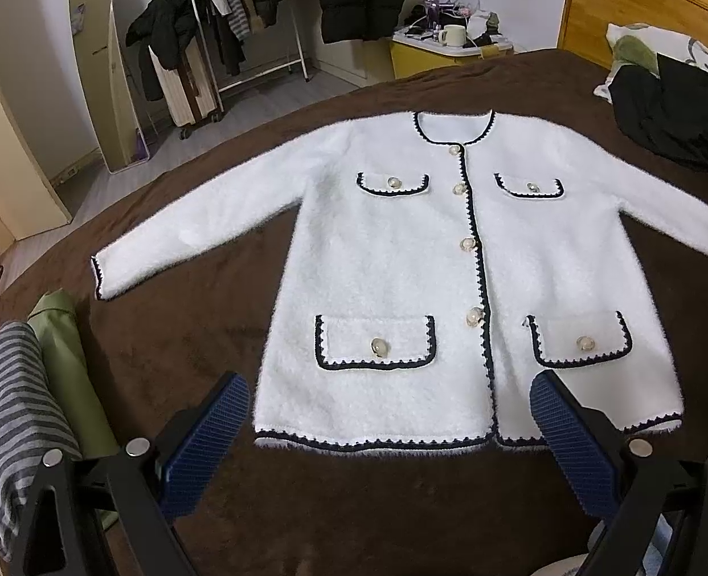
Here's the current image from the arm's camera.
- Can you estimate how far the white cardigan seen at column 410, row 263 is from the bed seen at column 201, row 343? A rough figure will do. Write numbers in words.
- Twenty-seven centimetres
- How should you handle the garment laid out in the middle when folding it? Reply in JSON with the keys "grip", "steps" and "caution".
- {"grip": "gentle pinch on the fabric edges", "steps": ["fold each sleeve inward across the body", "bring the bottom hem up towards the collar"], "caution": "avoid pulling on the buttons or snagging the trim"}
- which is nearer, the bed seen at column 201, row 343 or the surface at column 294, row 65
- The bed seen at column 201, row 343
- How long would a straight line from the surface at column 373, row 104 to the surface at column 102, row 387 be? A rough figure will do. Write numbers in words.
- Seventy centimetres
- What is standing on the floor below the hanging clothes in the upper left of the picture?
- A suitcase
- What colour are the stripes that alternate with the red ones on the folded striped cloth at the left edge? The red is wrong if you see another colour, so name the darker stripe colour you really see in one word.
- Grey
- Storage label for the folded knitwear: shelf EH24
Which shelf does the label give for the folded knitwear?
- The label gives shelf EH24 for the folded knitwear.
